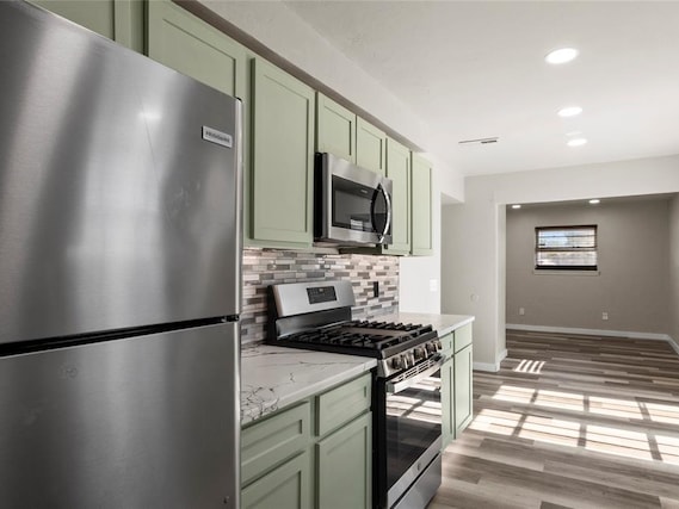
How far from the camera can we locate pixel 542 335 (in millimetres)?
7809

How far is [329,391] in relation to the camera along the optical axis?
5.41 ft

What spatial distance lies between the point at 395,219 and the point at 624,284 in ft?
21.5

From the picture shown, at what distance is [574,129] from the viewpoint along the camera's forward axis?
366 centimetres

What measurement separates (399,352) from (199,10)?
1.63 m

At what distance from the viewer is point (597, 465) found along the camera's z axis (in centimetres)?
284

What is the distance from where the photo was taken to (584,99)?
300 centimetres

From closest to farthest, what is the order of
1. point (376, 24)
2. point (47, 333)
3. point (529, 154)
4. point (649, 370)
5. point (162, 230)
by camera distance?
point (47, 333)
point (162, 230)
point (376, 24)
point (529, 154)
point (649, 370)

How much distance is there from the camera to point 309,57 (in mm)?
2185

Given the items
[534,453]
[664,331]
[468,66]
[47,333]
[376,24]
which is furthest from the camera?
[664,331]

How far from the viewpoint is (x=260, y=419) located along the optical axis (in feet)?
4.36

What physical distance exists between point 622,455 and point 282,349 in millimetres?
2524

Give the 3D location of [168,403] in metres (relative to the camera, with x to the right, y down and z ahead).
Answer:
(-0.31, 0.27, 0.83)

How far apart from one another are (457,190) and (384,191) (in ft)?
10.0

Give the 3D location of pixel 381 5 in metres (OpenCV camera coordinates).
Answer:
(0.19, -1.12, 1.99)

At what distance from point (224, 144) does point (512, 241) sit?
330 inches

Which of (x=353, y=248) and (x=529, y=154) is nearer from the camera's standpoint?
(x=353, y=248)

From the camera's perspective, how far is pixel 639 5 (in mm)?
1920

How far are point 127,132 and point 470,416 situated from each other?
11.3 ft

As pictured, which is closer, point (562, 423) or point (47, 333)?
point (47, 333)

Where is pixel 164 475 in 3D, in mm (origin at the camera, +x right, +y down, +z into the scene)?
(-318, 401, 817)

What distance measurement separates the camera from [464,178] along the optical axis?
5.62 metres

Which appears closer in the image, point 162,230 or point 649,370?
point 162,230
